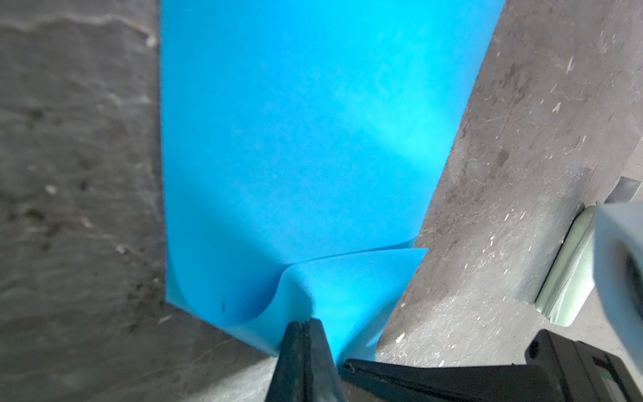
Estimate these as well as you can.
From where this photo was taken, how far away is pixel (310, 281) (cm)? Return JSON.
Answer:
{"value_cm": 9.0}
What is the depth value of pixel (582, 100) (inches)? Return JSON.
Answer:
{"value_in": 8.1}
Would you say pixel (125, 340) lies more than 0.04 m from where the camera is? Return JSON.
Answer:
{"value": true}
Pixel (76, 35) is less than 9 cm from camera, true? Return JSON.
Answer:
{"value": true}
